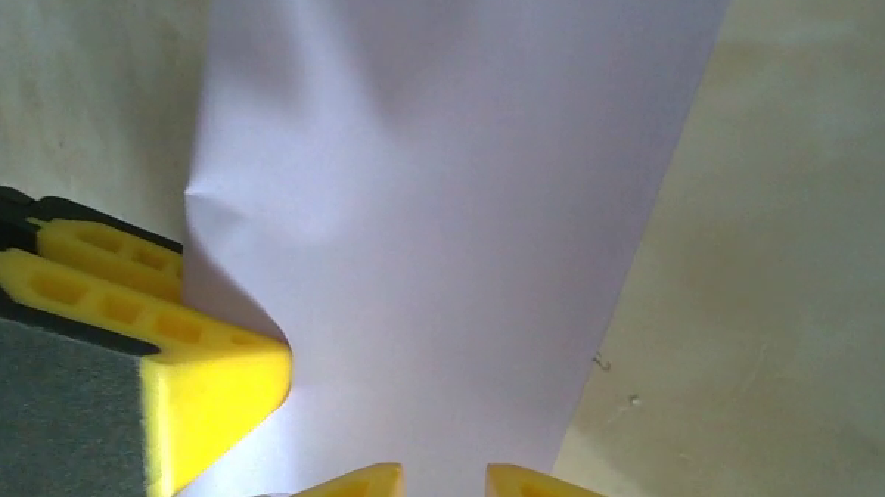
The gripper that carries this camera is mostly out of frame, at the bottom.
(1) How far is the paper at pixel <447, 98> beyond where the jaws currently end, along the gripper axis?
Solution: 4.6 cm
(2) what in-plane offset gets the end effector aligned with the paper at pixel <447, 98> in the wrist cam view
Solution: 0.1 cm to the right; 5.4 cm up
